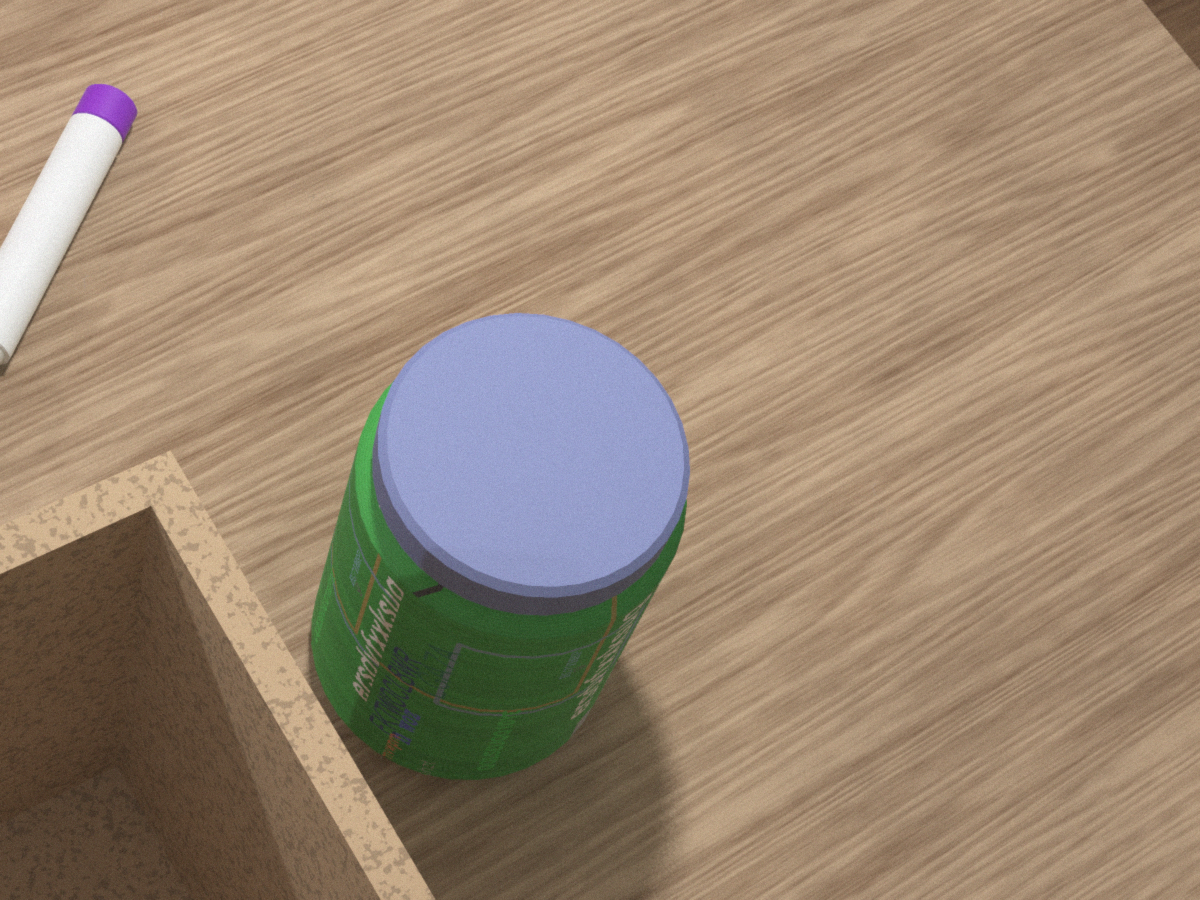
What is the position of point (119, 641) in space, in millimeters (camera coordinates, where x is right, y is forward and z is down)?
(-117, 660, 47)

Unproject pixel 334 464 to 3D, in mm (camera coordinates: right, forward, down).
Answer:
(-78, 801, 4)

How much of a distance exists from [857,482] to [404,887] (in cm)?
30.1

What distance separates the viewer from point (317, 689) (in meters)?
0.768

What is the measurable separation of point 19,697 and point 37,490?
134mm

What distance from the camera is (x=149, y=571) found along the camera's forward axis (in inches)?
24.51

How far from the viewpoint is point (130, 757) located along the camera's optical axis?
723 millimetres

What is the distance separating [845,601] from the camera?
81.4cm

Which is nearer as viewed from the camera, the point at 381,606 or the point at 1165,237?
the point at 381,606

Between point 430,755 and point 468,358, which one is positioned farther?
point 430,755

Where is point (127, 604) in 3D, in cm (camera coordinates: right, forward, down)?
(-11.2, 64.1, 3.6)

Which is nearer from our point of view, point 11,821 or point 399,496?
point 399,496

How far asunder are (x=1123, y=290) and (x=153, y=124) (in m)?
0.316

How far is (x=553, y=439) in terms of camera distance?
67.2 cm

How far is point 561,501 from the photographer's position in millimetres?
665

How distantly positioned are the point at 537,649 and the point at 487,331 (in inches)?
3.18

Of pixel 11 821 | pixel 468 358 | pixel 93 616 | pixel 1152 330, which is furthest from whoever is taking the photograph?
pixel 1152 330

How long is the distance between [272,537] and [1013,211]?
0.274m

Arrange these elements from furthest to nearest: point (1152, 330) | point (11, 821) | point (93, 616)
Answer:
point (1152, 330)
point (11, 821)
point (93, 616)

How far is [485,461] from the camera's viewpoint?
666mm

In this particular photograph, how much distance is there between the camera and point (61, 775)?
0.723 m

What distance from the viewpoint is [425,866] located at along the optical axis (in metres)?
0.751

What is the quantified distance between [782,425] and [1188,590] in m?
0.136
